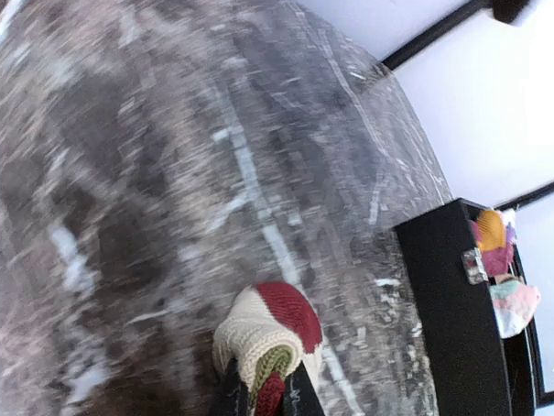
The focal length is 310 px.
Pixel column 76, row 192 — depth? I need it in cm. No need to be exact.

12 centimeters

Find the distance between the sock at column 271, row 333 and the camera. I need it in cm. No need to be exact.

8 centimeters

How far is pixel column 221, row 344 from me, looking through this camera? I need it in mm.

98 millimeters

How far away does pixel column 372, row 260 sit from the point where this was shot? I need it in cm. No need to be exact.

25 centimeters

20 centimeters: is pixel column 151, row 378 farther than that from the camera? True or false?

False

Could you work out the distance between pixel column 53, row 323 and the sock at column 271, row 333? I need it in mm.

82 millimeters

